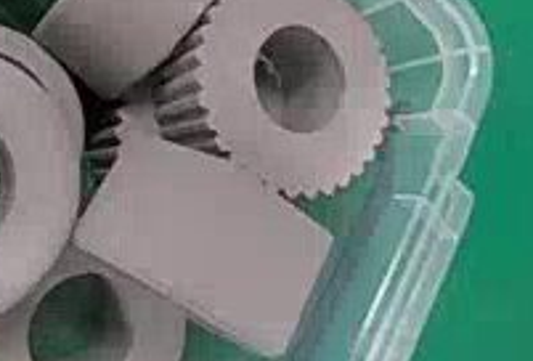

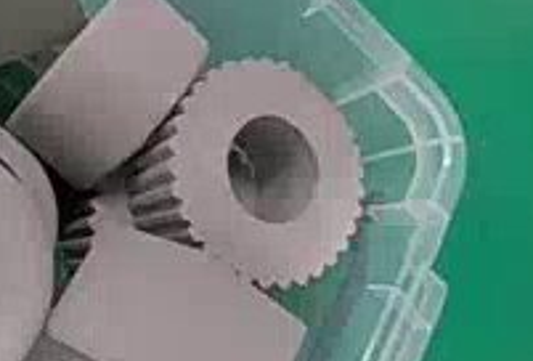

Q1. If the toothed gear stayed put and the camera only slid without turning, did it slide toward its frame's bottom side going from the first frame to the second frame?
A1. no

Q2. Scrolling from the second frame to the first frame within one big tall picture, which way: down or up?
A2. down

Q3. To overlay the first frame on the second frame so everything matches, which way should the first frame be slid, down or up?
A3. down

